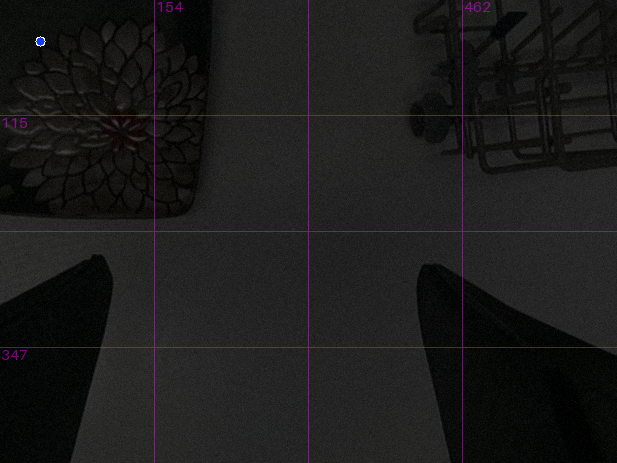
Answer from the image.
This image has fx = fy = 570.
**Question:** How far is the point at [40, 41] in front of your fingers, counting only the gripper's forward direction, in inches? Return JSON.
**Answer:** {"result_in": 8.8}

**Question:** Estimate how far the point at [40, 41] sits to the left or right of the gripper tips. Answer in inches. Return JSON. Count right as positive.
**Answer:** {"right_in": -6.0}

